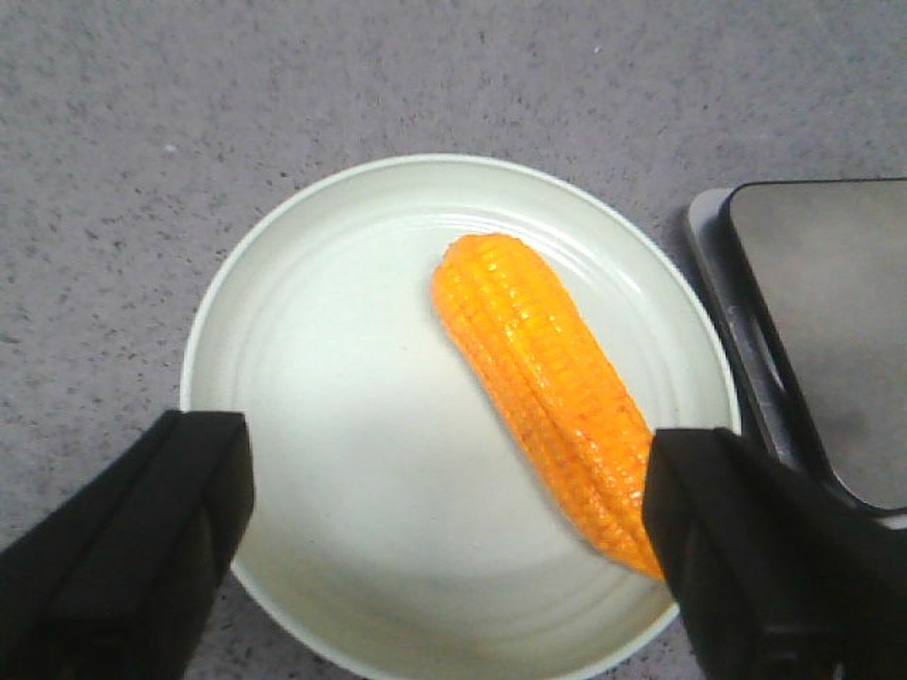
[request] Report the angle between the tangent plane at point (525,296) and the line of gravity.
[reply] 87 deg.
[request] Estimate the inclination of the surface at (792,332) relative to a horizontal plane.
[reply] 3 deg.
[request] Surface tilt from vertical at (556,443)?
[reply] 22 deg.
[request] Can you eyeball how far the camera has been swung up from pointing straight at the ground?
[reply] 28 deg.
